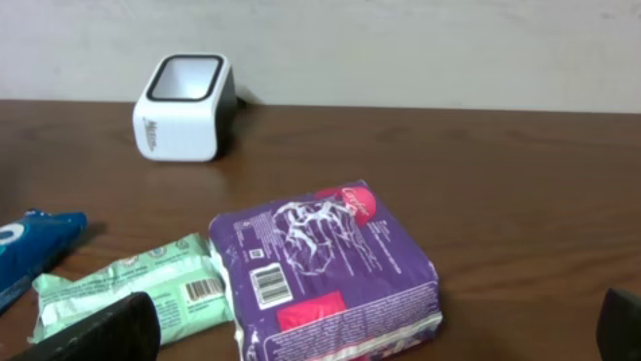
Tell me how far the end effector's fingertips are from the green packet. (in cm) Tell me briefly.
Roughly 23.2 cm.
What side-to-side motion aligns the claw with the purple pack, in cm? Tell me briefly.
Roughly 2.3 cm to the left.
Depth of the purple pack from the viewer, in cm? Answer in a sentence.
Its depth is about 24.0 cm.
